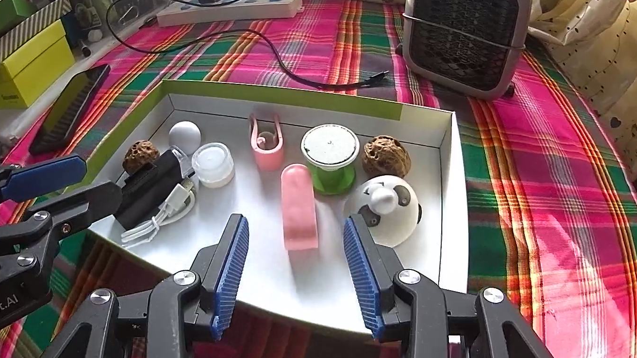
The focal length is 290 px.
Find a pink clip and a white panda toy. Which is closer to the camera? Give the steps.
Pink clip: at (265, 142), depth ≈ 20.0 cm
White panda toy: at (385, 202), depth ≈ 14.9 cm
Compare the depths: 14.9 < 20.0
Closer: white panda toy
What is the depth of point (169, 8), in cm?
45.5
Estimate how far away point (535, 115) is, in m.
0.221
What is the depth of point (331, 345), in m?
0.119
